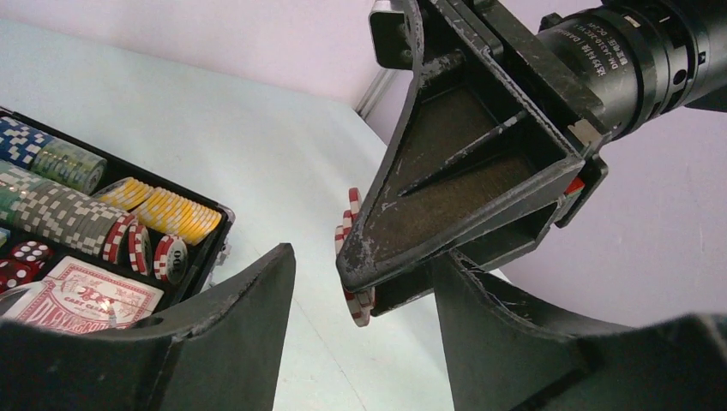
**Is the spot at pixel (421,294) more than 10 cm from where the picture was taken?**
Yes

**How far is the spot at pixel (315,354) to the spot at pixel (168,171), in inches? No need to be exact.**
Around 10 in

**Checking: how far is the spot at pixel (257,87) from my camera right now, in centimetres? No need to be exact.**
Around 67 cm

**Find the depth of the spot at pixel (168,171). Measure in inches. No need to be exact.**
Around 15 in

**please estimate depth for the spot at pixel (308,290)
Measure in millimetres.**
Around 376 mm

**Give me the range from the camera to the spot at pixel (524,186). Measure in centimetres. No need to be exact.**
Around 11 cm

